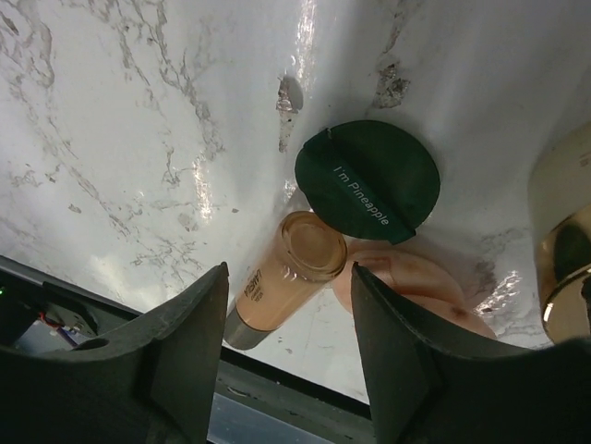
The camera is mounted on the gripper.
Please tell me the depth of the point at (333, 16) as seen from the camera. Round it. Around 10 cm.
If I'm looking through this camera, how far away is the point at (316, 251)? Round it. 14 cm.
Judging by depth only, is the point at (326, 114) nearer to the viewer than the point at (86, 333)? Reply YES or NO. YES
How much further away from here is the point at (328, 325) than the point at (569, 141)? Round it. It's 13 cm farther away.
